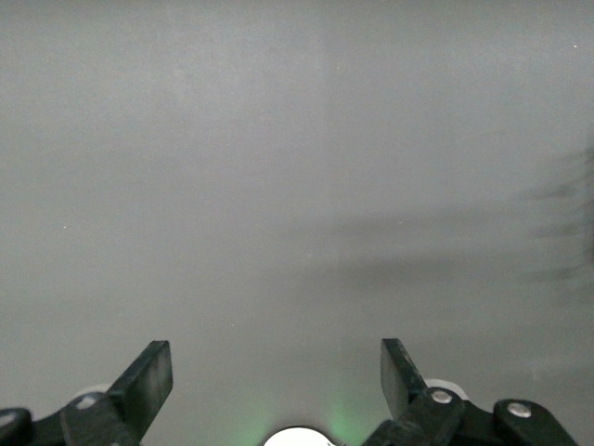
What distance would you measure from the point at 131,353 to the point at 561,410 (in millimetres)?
808

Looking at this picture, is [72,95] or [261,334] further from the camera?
[261,334]

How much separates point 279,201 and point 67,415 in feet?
1.586

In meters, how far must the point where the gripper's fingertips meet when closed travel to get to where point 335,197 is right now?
0.428

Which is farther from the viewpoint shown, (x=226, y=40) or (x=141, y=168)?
(x=141, y=168)

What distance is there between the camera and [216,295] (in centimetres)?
61.3

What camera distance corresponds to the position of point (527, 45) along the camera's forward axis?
0.519m

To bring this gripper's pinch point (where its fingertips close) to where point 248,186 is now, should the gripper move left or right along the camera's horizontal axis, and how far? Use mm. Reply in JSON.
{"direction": "left", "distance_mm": 71}

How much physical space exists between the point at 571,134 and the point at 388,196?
0.971 ft

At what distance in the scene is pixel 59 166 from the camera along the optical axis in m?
0.554

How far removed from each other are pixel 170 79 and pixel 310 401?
60.0 centimetres

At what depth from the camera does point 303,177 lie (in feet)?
1.849

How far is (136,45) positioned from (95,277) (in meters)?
0.373

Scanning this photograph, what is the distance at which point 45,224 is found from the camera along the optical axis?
0.578 m

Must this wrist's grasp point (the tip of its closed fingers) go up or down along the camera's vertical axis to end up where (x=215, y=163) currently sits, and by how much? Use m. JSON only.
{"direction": "up", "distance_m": 0.161}

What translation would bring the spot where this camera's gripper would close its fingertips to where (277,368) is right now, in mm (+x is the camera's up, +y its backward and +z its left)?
(-194, -487, 29)

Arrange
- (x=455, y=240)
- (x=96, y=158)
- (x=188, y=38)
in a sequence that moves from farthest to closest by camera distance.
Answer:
(x=455, y=240) > (x=96, y=158) > (x=188, y=38)

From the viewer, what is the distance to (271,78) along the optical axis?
0.526 metres

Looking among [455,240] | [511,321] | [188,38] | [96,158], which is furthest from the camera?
[511,321]

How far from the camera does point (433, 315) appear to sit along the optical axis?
2.057 feet

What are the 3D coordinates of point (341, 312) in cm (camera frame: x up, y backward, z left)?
(-14.8, -62.4, -7.1)

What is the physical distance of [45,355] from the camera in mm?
639

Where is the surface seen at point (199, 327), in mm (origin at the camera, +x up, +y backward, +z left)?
(-176, -628, 176)

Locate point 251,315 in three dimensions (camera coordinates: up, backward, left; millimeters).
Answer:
(-153, -623, 85)

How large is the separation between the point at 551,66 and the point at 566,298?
0.386 metres

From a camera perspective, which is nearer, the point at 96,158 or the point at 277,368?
the point at 96,158

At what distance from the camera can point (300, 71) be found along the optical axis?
20.63 inches
